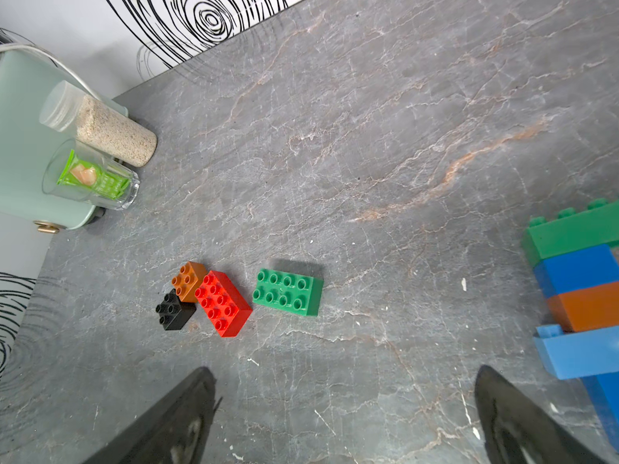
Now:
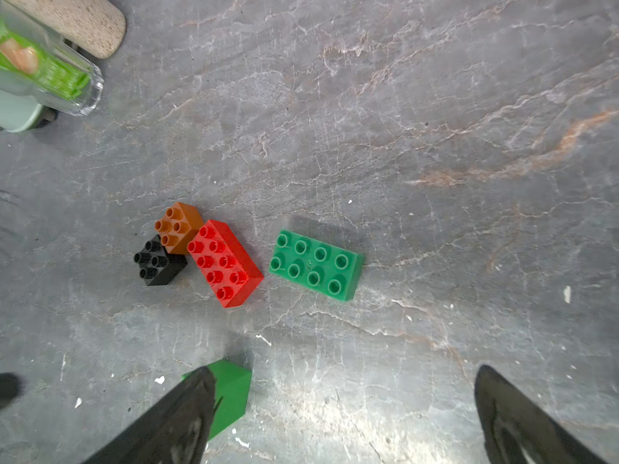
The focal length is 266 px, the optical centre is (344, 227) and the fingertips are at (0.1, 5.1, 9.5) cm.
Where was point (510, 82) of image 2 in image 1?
[409, 142]
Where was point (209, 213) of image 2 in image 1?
[212, 267]
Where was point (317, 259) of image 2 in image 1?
[285, 285]
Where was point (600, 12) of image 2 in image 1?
[458, 91]
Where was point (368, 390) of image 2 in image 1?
[332, 389]
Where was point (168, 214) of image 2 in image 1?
[181, 271]
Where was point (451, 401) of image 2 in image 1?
[393, 385]
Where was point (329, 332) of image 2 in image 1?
[301, 346]
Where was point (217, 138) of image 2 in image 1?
[218, 211]
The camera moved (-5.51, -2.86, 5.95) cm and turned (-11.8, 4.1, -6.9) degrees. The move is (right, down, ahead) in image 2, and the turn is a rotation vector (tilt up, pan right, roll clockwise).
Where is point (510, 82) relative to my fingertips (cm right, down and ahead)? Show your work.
In image 1: (409, 142)
Lens distortion: small
With the camera's turn undone = (409, 142) rotated by (11.8, -4.1, 6.9) degrees = (408, 87)
Parallax in x = 408 − 510 = -102 px
Pixels from centre = 408 − 344 = 64 px
Depth = (focal length × move right − pixels from centre × move ahead) ÷ parallax = (266 × (-5.51) − 64 × 5.95) ÷ (-102) = (-1465.66 − 380.8) ÷ (-102) = -1846.46 ÷ (-102) = 18.1 cm
Right of the camera ≈ 11.4 cm
Down from the camera ≈ -9.3 cm
Offset = (right, down, depth) − fingertips = (11.4, -9.3, 18.1) − (0.1, 5.1, 9.5) = (11.3, -14.4, 8.6) cm
Would the fingertips close on that exact spot? no
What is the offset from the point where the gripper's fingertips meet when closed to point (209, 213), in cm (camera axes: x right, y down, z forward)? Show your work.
In image 1: (212, 267)
Lens distortion: small
With the camera's turn undone = (212, 267) rotated by (11.8, -4.1, 6.9) degrees = (187, 195)
Parallax in x = 187 − 209 = -22 px
Pixels from centre = 187 − 344 = -157 px
Depth = (focal length × move right − pixels from centre × move ahead) ÷ parallax = (266 × (-5.51) − (-157) × 5.95) ÷ (-22) = (-1465.66 − (-934.15)) ÷ (-22) = -531.51 ÷ (-22) = 24.2 cm
Right of the camera = (x − centre x) × depth ÷ focal length = (209 − 344) × 24.2 ÷ 266 = -12.3 cm
Down from the camera = (y − centre y) × depth ÷ focal length = (213 − 227) × 24.2 ÷ 266 = -1.3 cm
Offset = (right, down, depth) − fingertips = (-12.3, -1.3, 24.2) − (0.1, 5.1, 9.5) = (-12.4, -6.4, 14.7) cm
Would the fingertips close on that exact spot? no
